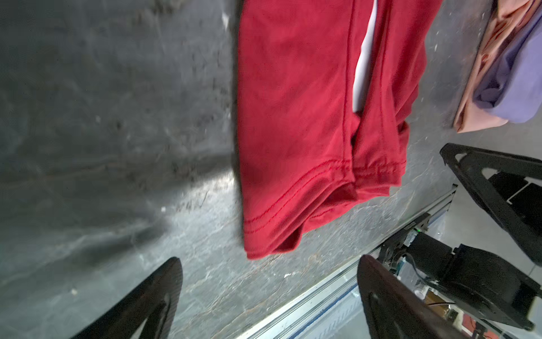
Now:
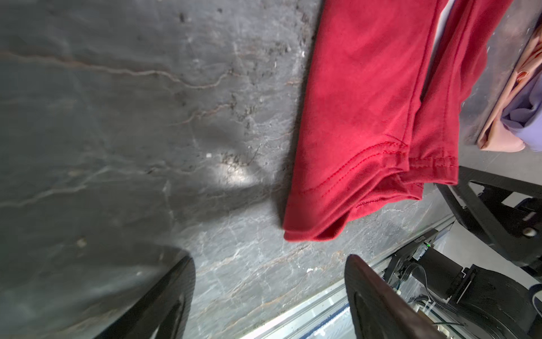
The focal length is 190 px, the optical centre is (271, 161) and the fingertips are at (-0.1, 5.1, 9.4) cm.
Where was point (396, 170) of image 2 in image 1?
[345, 182]
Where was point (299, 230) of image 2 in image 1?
[255, 250]
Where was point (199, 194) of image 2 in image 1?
[162, 238]
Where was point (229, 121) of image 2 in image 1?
[175, 181]
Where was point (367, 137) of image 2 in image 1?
[308, 161]
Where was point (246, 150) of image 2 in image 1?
[195, 197]
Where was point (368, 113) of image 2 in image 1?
[303, 143]
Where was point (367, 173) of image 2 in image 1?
[316, 190]
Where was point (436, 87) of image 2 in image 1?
[370, 104]
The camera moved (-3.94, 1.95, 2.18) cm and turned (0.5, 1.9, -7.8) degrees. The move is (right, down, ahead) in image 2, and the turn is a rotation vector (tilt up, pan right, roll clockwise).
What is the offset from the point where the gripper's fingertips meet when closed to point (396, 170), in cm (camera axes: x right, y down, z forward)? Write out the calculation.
Match in image 1: (345, 182)
Lens distortion: small
With the camera's turn undone = (345, 182) rotated by (-0.5, -1.9, 7.8) degrees = (334, 193)
Shift in x = 334 − 396 = -62 px
Pixels from centre = 334 − 271 = 63 px
Depth = (focal length × move right − pixels from centre × move ahead) ÷ shift = (190 × (-3.94) − 63 × 2.18) ÷ (-62) = (-748.6 − 137.34) ÷ (-62) = -885.94 ÷ (-62) = 14.3 cm
Right of the camera = (x − centre x) × depth ÷ focal length = (396 − 271) × 14.3 ÷ 190 = 9.4 cm
Down from the camera = (y − centre y) × depth ÷ focal length = (170 − 161) × 14.3 ÷ 190 = 0.7 cm
From the fingertips = (right, down, depth) − fingertips = (9.4, 0.7, 14.3) − (-0.1, 5.1, 9.4) = (9.5, -4.4, 4.9) cm
Between the fingers? no
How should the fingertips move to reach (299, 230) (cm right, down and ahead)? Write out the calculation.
Match in image 1: (255, 250)
Lens distortion: small
With the camera's turn undone = (255, 250) rotated by (-0.5, -1.9, 7.8) degrees = (236, 249)
Shift in x = 236 − 299 = -63 px
Pixels from centre = 236 − 271 = -35 px
Depth = (focal length × move right − pixels from centre × move ahead) ÷ shift = (190 × (-3.94) − (-35) × 2.18) ÷ (-63) = (-748.6 − (-76.3)) ÷ (-63) = -672.3 ÷ (-63) = 10.7 cm
Right of the camera ≈ 1.6 cm
Down from the camera ≈ 3.6 cm
From the fingertips = (right, down, depth) − fingertips = (1.6, 3.6, 10.7) − (-0.1, 5.1, 9.4) = (1.7, -1.5, 1.3) cm
Between the fingers? no
